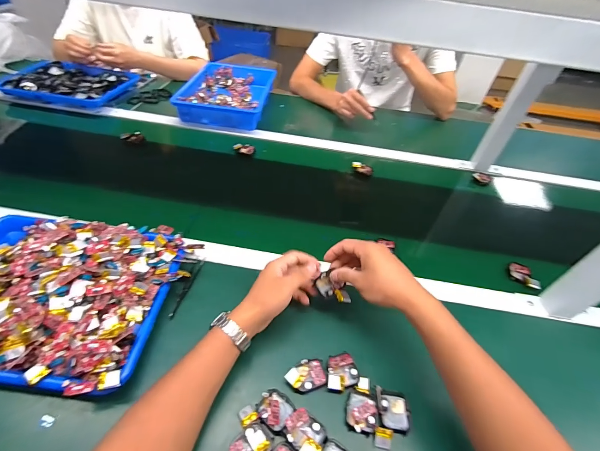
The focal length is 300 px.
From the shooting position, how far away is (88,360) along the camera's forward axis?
0.354 meters

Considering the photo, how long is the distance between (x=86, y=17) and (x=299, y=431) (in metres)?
1.341

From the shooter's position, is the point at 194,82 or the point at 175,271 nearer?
the point at 175,271

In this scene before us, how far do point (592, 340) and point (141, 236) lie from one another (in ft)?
2.500

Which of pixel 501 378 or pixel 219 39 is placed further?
pixel 219 39

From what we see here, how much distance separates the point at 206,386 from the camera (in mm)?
346

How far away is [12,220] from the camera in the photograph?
498mm

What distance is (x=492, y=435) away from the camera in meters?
0.295

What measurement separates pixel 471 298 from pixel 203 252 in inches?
18.95

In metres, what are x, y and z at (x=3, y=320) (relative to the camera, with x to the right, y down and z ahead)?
(-0.358, 0.114, 0.360)

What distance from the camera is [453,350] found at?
334mm

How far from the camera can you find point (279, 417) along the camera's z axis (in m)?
0.373

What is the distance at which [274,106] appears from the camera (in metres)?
0.947

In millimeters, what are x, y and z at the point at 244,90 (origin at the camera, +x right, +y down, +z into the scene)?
(-184, -445, 988)

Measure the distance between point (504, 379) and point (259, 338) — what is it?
0.972 ft

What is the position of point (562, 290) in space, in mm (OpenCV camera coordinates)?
(425, 105, 501)

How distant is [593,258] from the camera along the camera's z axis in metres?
0.457

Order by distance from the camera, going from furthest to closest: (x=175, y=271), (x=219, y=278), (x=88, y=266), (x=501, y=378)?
1. (x=219, y=278)
2. (x=175, y=271)
3. (x=88, y=266)
4. (x=501, y=378)

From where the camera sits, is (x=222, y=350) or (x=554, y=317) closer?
(x=222, y=350)

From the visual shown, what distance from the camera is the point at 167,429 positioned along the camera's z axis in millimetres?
312

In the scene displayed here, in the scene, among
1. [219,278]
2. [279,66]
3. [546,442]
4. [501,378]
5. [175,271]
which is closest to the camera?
[546,442]

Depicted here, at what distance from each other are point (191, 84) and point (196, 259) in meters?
0.615

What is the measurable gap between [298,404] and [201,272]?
0.829 feet
